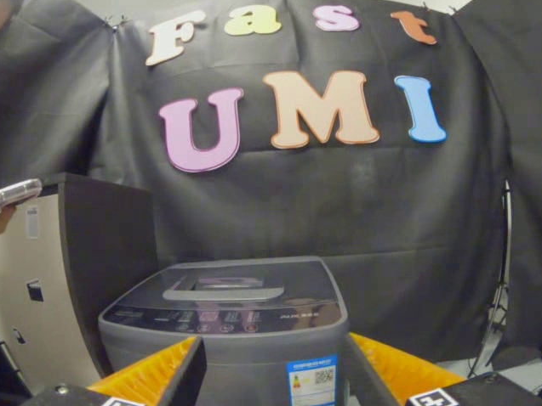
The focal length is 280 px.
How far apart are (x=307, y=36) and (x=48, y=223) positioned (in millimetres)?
1009

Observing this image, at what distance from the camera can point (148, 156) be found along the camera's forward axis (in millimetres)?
887

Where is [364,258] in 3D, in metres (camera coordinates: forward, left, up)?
(0.784, -0.280, -0.187)

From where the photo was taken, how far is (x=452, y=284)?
2.508 feet

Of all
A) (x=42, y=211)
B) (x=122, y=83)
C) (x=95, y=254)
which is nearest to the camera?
(x=42, y=211)

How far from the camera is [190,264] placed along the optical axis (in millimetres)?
640

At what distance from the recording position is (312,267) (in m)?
0.543

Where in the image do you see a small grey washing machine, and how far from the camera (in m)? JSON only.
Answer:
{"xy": [235, 369], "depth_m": 0.292}

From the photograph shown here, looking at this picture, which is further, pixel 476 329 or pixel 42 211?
pixel 476 329

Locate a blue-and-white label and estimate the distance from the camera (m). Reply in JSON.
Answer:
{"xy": [312, 391], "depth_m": 0.298}

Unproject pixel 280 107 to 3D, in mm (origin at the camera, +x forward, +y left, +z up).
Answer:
(801, -27, 334)

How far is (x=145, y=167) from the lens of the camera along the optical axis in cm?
88.9

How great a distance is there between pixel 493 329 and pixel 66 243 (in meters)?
1.624

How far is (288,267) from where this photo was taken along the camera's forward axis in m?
0.557

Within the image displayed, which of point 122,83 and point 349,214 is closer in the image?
point 349,214

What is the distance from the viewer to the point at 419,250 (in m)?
0.771

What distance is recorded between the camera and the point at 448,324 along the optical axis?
2.537ft

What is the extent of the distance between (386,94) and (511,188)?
0.635 m

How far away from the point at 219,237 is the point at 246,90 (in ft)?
1.777

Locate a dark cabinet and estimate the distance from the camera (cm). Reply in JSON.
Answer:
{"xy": [65, 275], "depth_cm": 31.2}
